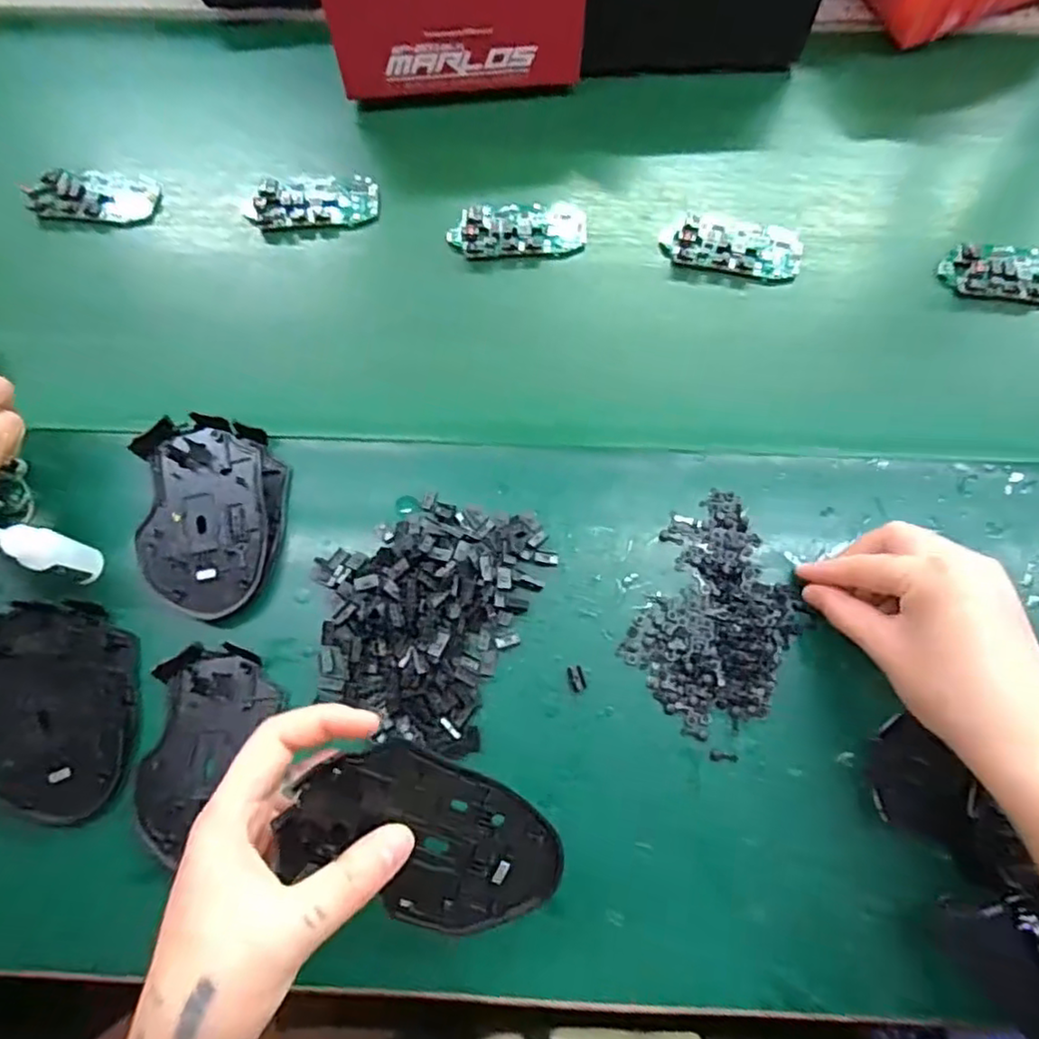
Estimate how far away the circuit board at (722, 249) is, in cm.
46.3
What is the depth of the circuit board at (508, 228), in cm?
47.1
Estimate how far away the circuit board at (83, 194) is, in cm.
48.3
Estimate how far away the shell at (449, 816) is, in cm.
26.6
